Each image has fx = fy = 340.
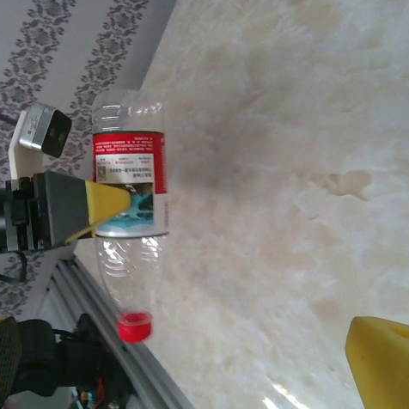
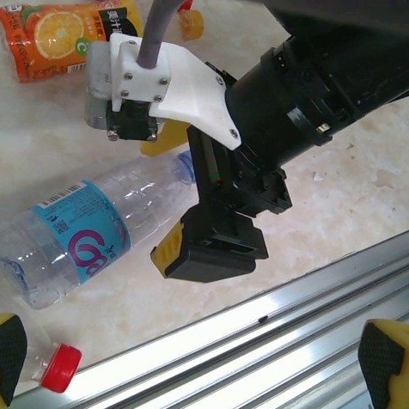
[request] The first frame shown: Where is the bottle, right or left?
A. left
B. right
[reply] A
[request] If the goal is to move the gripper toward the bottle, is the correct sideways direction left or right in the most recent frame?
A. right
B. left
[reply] B
